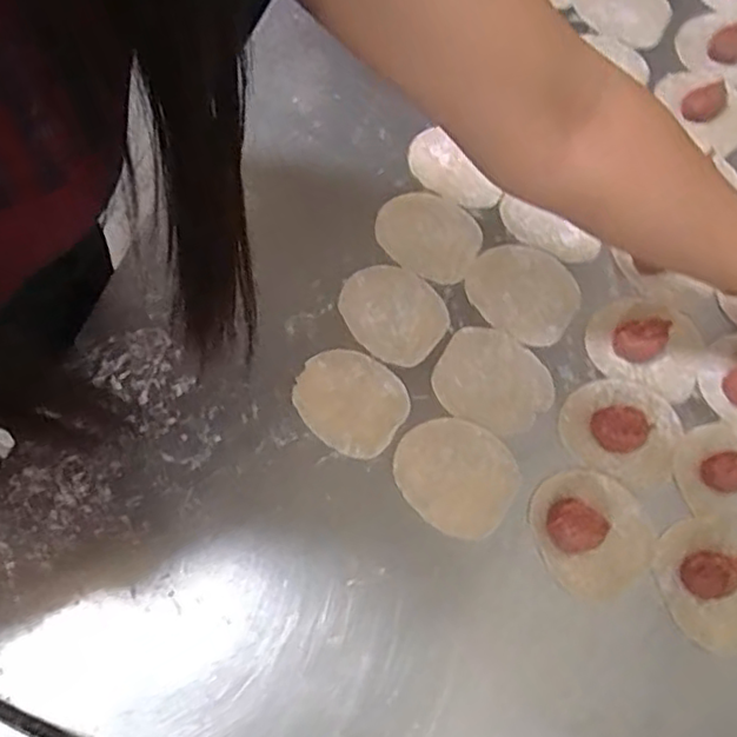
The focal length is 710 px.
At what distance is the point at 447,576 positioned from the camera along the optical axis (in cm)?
46.2

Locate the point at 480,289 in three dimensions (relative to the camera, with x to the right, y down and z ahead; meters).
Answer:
(0.085, -0.060, 0.536)

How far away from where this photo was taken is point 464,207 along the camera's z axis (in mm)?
560

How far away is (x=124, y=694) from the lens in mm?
428

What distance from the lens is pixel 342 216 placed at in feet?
1.798

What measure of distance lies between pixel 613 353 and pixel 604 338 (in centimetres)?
1.3

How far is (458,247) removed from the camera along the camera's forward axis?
546 millimetres

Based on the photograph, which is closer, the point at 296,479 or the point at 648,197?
the point at 648,197

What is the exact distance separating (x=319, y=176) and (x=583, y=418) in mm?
271

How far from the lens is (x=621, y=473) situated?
49.5cm

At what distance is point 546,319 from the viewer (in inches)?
20.88

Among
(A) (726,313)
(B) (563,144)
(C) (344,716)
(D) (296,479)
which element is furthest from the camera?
(A) (726,313)

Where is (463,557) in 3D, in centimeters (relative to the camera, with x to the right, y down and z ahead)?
(6.2, 12.4, 46.7)

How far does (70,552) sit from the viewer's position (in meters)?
0.454

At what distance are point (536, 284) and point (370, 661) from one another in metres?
0.293

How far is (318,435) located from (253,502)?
0.062 m

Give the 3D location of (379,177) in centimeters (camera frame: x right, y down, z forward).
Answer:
(0.9, -15.2, 56.5)

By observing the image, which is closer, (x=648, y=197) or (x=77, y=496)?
(x=648, y=197)

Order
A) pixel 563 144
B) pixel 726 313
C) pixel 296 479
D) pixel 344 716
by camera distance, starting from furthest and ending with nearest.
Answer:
1. pixel 726 313
2. pixel 296 479
3. pixel 344 716
4. pixel 563 144

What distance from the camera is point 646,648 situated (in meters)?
0.462

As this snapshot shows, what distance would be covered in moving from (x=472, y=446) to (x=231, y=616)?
193mm

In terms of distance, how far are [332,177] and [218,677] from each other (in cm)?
36.6

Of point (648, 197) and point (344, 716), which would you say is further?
point (344, 716)
